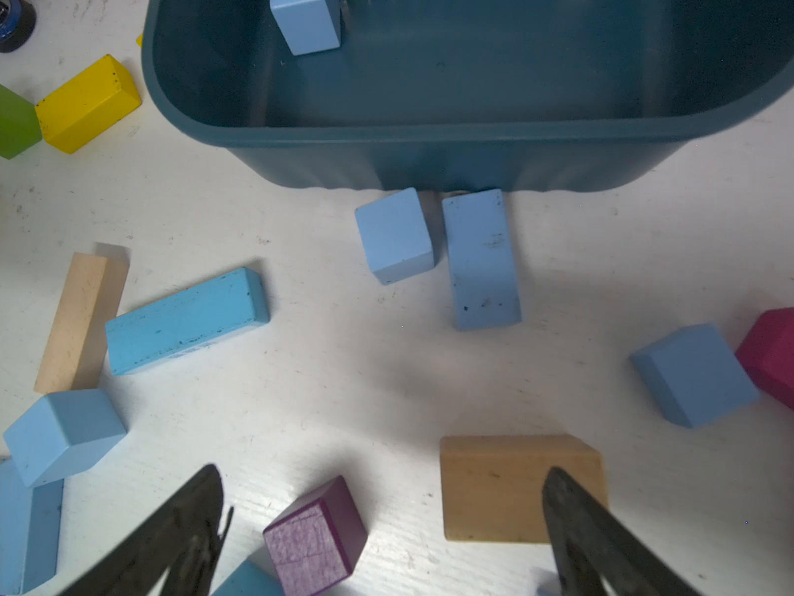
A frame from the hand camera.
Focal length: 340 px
Input: How far would the fingers have to move in a straight line to touch the dark teal bin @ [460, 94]?
Options: 26.5 inches | 7.1 inches | 13.8 inches | 51.0 inches
Output: 7.1 inches
Input: How far ahead of the fingertips, along the approach axis, is the long blue brick @ [169, 328]?
Options: 3.4 inches | 0.9 inches | 6.8 inches | 1.7 inches
Output: 3.4 inches
Input: How should I move, left or right, to get my gripper in line with the long blue brick @ [169, 328]?
Options: left | right
Output: left
